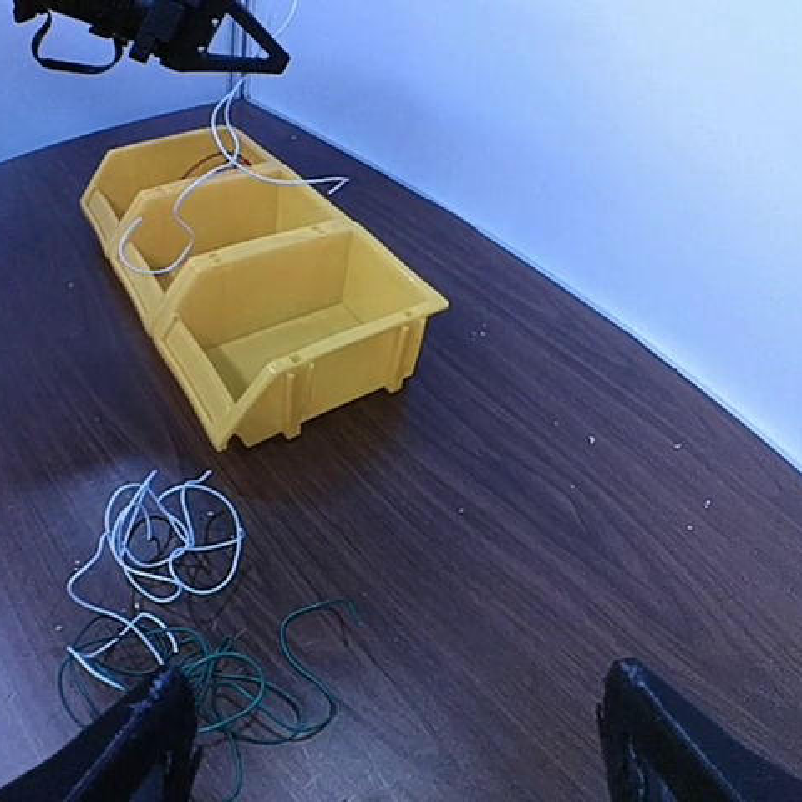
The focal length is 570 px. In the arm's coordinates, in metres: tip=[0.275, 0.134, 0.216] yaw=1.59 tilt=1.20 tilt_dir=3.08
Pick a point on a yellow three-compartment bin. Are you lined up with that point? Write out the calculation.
Yellow three-compartment bin: pixel (288, 318)
Going straight down, the gripper lands at: (327, 793)
Error right in the image: about -0.054 m
Error up in the image: about 0.347 m
Image right, in the arm's axes = (cos(yaw), sin(yaw)) = (cos(1.59), sin(1.59)) = (-0.019, 1.000)
Image up, in the arm's axes = (-sin(yaw), cos(yaw)) = (-1.000, -0.019)
Move = error right * image right + error up * image up = -0.054 * (-0.019, 1.000) + 0.347 * (-1.000, -0.019) = (-0.346, -0.061) m
Goal = tip + move = (0.275, 0.134) + (-0.346, -0.061) = (-0.071, 0.073) m
Distance to move = sqrt((-0.346)^2 + (-0.061)^2) = 0.351 m
Lined up (within 0.02 m)? 0.351 >= 0.02, so no
